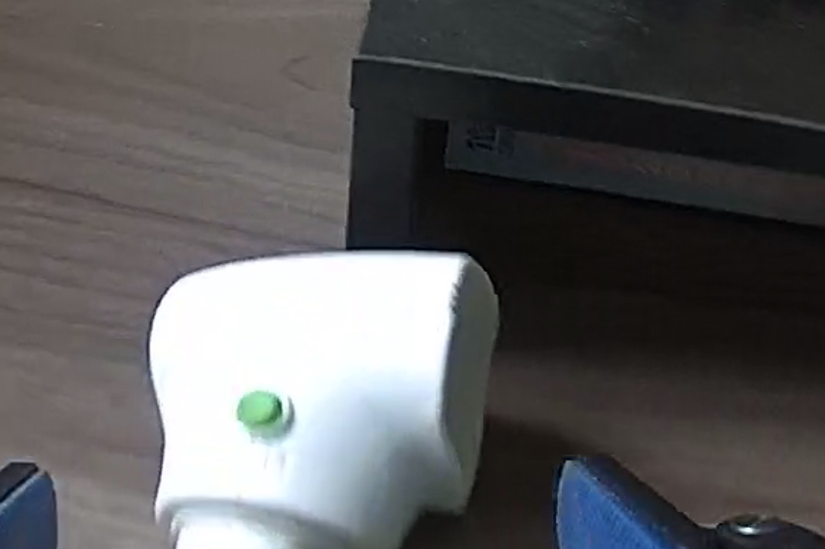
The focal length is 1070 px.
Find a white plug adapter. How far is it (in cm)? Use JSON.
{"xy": [319, 383], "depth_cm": 16.7}
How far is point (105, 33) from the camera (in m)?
0.315
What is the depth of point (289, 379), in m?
0.169
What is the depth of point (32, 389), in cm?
22.2
